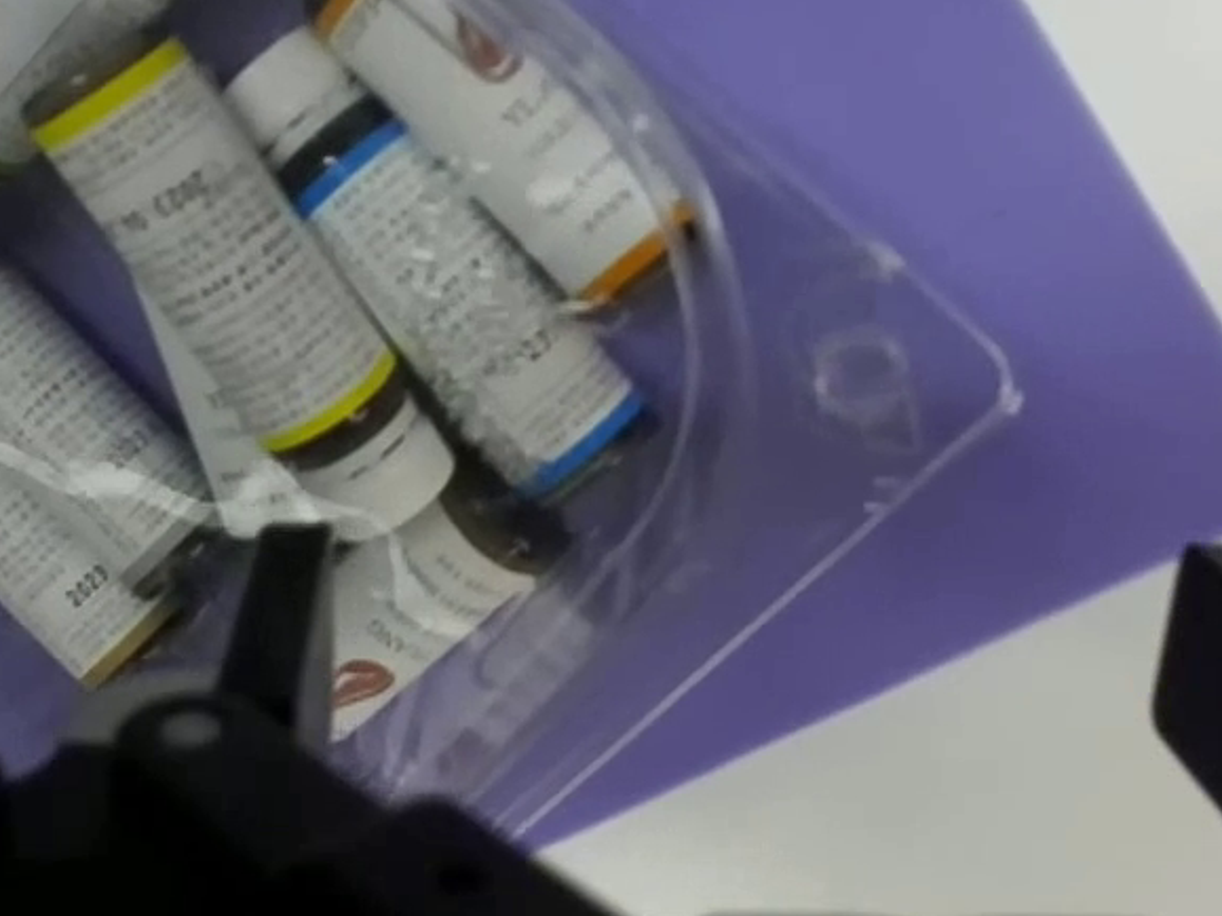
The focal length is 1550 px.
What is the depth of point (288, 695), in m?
0.126
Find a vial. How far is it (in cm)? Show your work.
Location: (144, 138)
Edges: (86, 58), (404, 521)
Apparent size = sqrt((404 - 86)^2 + (521 - 58)^2) = 562 px
True size ≈ 8.0 cm
Depth = focal length * true size / apparent size = 1550 * 8.0 / 562 = 22.1 cm
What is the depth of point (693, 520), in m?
0.185
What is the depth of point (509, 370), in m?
0.226
